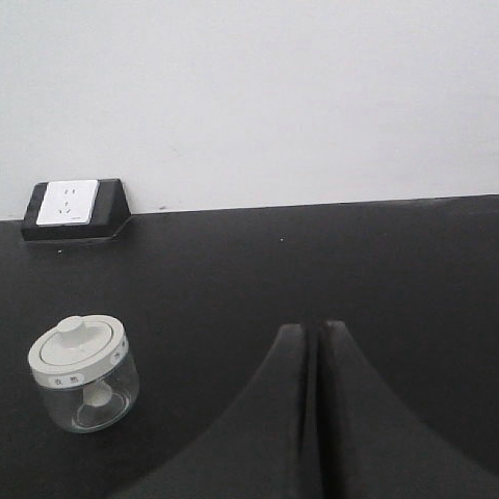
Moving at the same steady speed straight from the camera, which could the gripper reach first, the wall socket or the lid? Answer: the lid
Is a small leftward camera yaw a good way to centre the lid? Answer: yes
